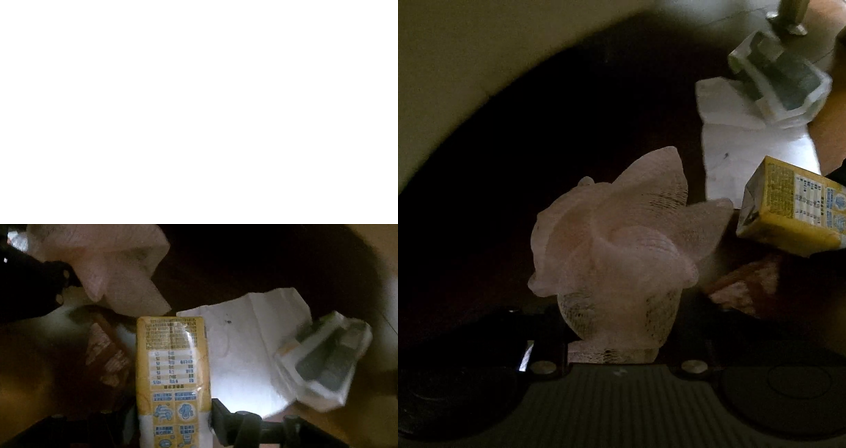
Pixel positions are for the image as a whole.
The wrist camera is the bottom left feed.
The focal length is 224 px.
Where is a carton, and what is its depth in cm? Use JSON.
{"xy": [174, 386], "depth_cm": 12.0}
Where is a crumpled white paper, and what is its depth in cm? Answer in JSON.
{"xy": [255, 350], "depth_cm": 22.1}
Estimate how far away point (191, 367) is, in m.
0.12
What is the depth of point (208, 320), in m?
0.22
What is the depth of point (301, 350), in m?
0.20
